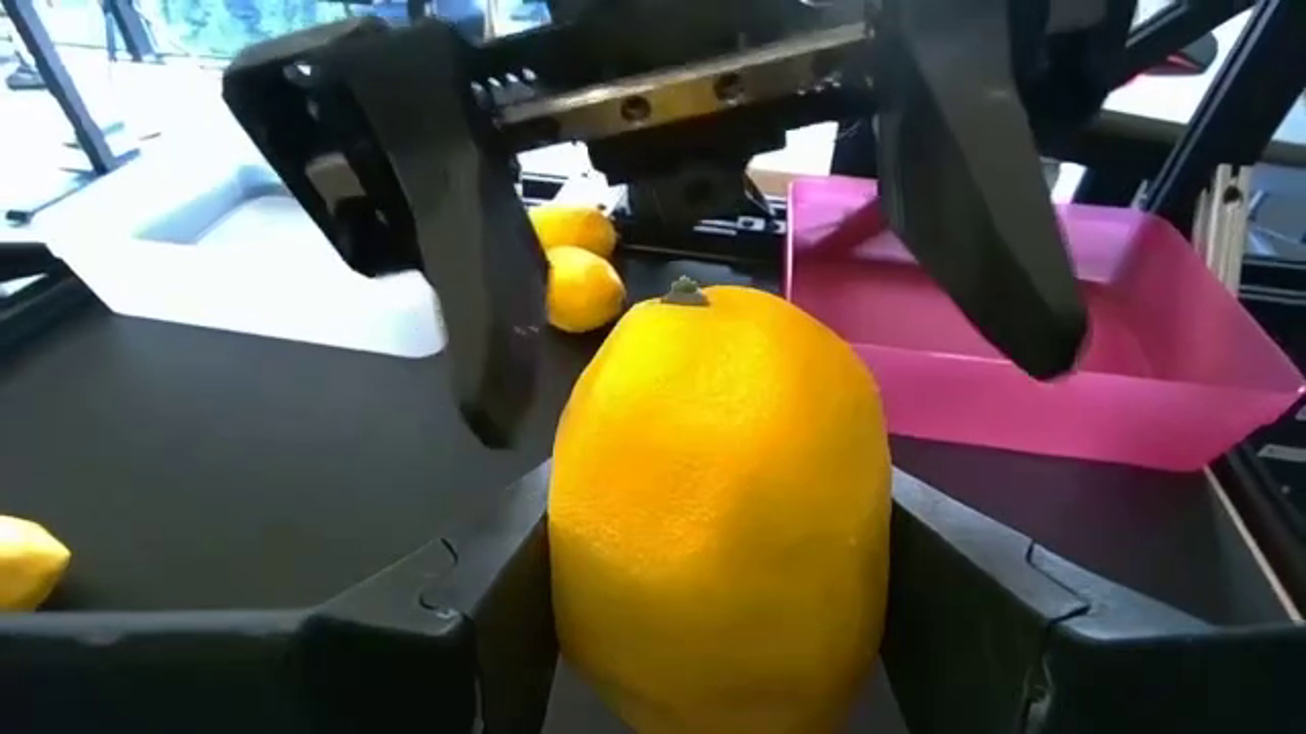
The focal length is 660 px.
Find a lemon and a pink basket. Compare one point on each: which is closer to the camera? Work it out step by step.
Lemon: pixel (586, 292), depth: about 40.6 cm
Pink basket: pixel (1135, 398), depth: about 32.2 cm
Comparison: 32.2 < 40.6
Closer: pink basket
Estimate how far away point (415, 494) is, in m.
0.331
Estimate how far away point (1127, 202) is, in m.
0.660
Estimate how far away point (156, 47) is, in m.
3.100
